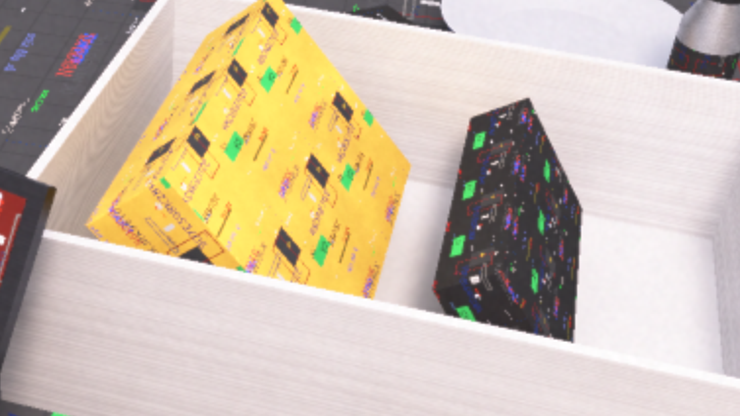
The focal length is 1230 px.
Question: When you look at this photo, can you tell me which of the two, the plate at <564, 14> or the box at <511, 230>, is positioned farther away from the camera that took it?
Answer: The plate is more distant.

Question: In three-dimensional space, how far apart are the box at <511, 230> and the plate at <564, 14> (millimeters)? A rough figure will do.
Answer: Roughly 505 mm.

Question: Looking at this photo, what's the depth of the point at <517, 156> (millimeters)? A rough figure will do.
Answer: 748 mm.

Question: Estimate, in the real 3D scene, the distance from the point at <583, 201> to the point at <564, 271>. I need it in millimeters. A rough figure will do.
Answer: 129 mm or so.

